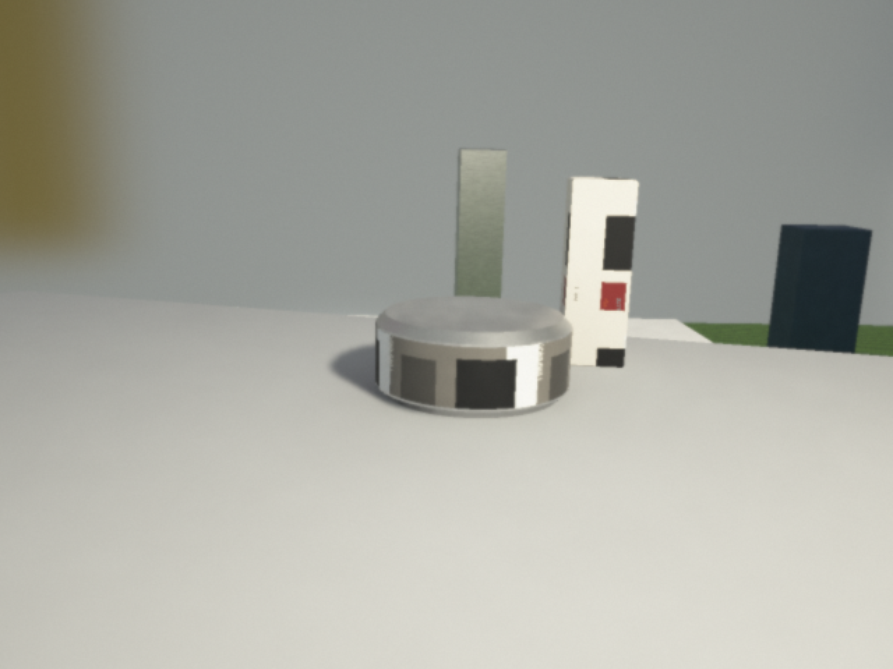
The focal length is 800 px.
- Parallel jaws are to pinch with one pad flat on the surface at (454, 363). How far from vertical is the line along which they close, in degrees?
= 90
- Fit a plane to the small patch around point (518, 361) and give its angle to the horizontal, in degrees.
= 90
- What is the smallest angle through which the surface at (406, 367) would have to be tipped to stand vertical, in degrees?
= 0
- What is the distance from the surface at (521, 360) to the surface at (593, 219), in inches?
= 4
